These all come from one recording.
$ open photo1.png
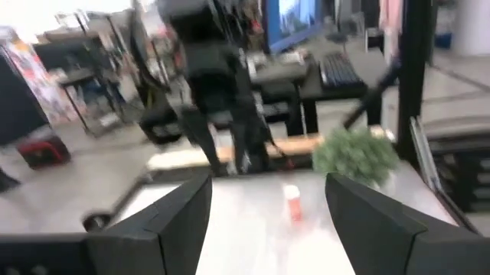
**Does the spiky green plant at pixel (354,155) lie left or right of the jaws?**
Right.

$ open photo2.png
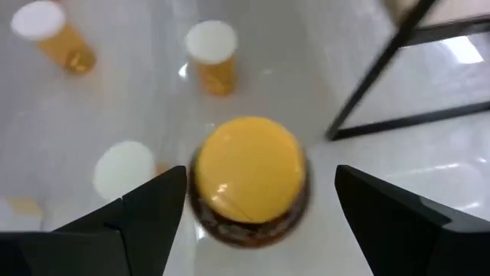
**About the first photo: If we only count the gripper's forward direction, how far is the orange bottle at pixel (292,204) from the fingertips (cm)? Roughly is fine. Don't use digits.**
Thirty-one centimetres.

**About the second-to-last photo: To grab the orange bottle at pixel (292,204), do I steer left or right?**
Right.

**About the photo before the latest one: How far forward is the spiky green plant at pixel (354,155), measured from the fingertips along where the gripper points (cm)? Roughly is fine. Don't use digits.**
Thirty-one centimetres.

